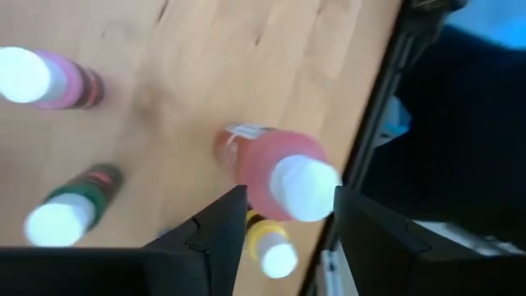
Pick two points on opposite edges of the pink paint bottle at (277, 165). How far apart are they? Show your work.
Actual size ≈ 4.7 cm
Edges: (268, 218), (283, 131)
Size in the image = √((283 − 268)² + (218 − 131)²) = 88 px
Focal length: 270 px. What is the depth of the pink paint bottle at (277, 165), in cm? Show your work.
Distance = focal length × actual size / size in the image = 270 × 4.7 / 88 = 14.4 cm
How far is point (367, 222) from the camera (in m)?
0.078
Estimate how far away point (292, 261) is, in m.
0.192
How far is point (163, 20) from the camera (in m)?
0.234
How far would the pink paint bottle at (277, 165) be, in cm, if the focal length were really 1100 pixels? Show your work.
Distance = focal length × actual size / size in the image = 1100 × 4.7 / 88 = 58.8 cm
